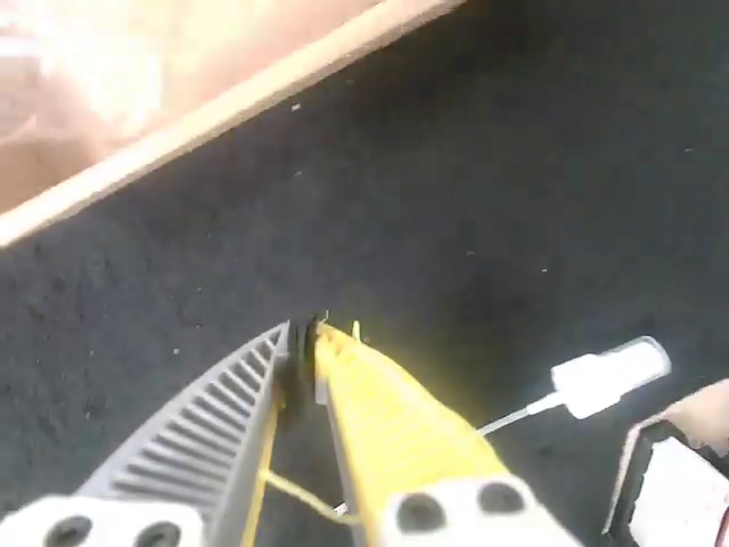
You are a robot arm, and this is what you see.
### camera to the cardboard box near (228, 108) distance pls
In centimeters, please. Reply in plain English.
The camera is separated from the cardboard box near (228, 108) by 19.8 centimeters.

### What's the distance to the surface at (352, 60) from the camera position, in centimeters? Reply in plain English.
The surface at (352, 60) sits 19.7 centimeters from the camera.

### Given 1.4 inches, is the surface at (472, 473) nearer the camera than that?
No.

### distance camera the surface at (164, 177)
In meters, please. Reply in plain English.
From the lens, the surface at (164, 177) is about 0.208 meters away.

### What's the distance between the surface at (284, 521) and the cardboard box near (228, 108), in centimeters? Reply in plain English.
The vector from the surface at (284, 521) to the cardboard box near (228, 108) has a length of 18.7 centimeters.

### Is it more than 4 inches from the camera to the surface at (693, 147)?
Yes.

